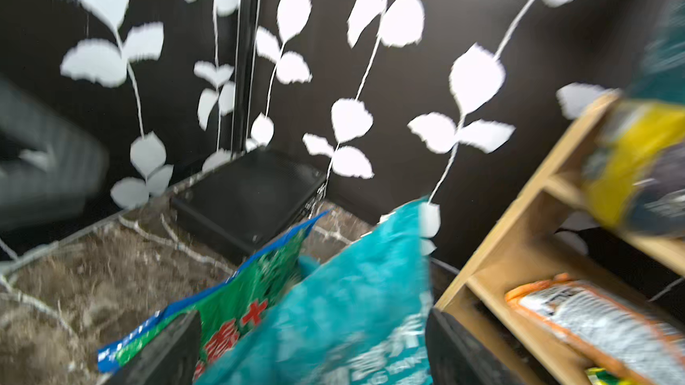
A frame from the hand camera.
What distance is the orange fertilizer bag located at (x=598, y=329) from the robot's fingertips in inches? Roughly is fine. Leave out the unit.
13
